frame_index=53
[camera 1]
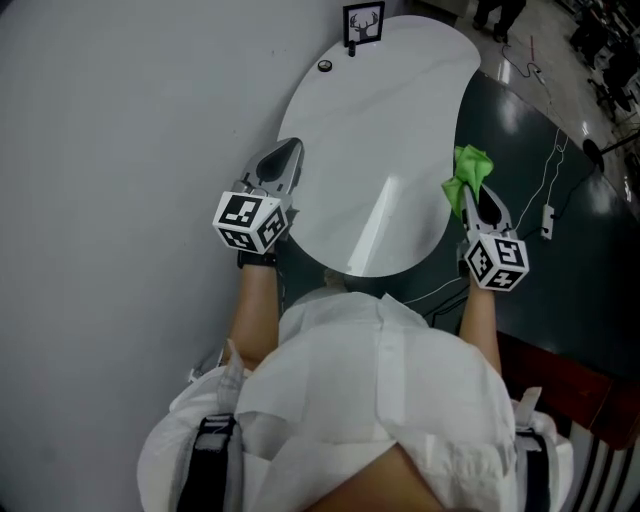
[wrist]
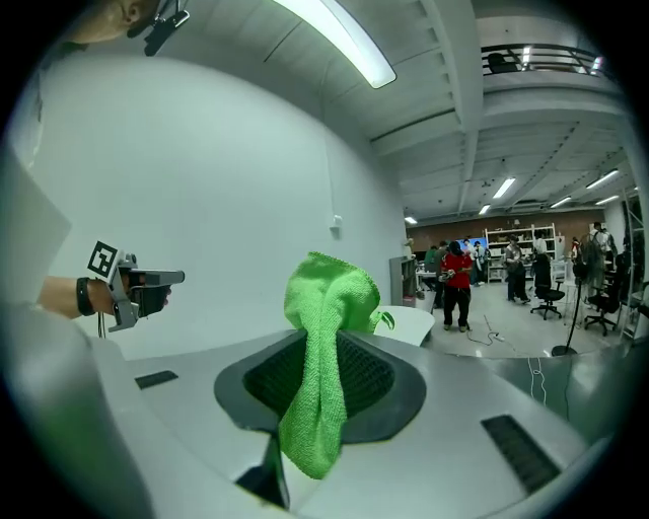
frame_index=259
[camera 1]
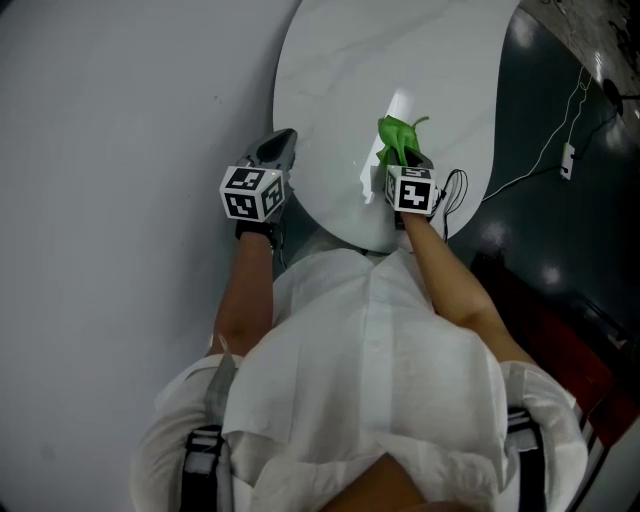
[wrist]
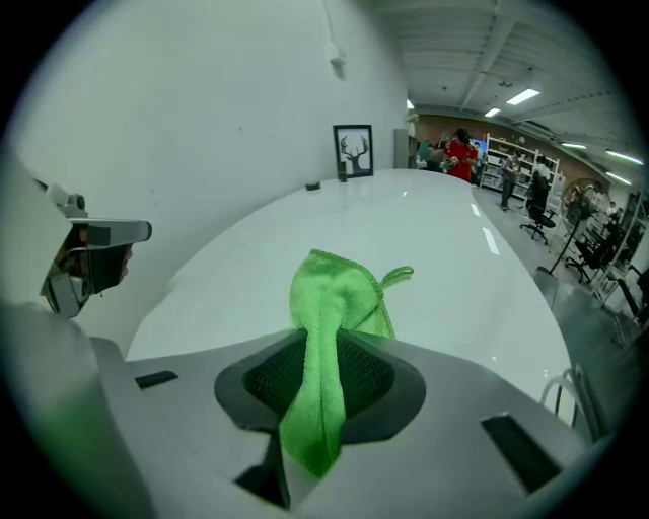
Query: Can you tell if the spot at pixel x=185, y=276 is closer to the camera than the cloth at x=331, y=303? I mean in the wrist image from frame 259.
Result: No
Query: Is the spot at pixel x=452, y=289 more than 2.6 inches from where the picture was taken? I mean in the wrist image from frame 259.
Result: Yes
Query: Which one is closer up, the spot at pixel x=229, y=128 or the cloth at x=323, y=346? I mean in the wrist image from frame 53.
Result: The cloth at x=323, y=346
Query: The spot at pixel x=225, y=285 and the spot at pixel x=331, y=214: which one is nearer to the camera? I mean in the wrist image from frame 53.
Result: The spot at pixel x=225, y=285
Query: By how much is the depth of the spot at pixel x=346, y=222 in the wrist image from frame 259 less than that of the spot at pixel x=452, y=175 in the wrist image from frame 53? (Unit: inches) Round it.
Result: 81 inches
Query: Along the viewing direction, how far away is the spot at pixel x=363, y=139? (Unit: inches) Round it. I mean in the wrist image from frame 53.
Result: 62 inches
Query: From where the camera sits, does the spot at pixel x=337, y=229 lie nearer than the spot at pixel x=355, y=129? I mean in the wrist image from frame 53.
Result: Yes
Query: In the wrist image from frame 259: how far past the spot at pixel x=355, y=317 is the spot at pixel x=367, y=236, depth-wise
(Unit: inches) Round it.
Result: 5 inches
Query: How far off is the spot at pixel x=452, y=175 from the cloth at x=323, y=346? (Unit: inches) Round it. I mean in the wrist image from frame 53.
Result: 149 inches
